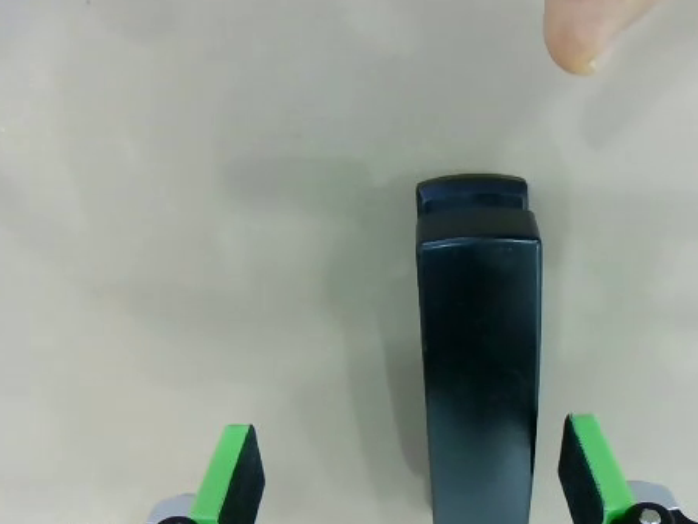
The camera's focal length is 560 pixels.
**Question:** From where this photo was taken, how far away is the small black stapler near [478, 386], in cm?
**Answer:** approx. 12.5 cm

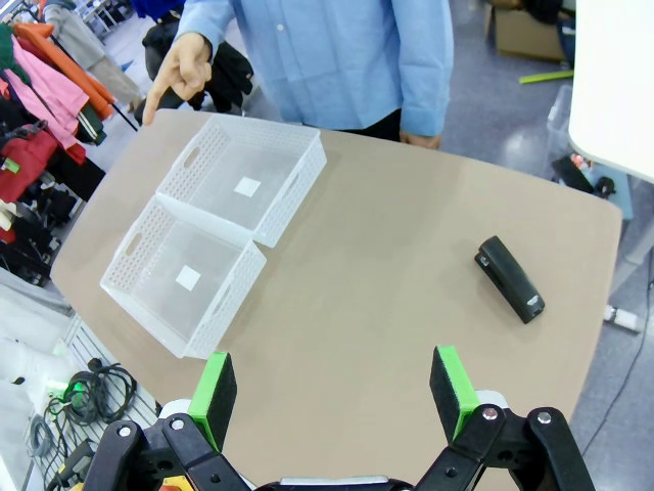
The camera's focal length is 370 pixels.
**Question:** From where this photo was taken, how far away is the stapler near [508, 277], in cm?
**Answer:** approx. 42.5 cm

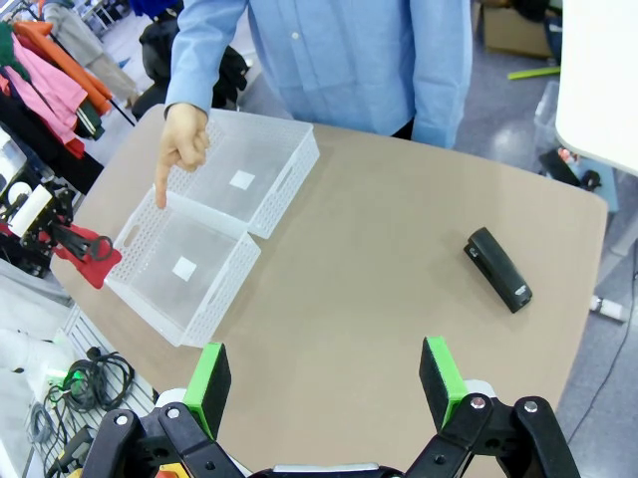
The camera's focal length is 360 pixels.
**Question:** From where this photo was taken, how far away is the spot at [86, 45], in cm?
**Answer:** approx. 207.3 cm

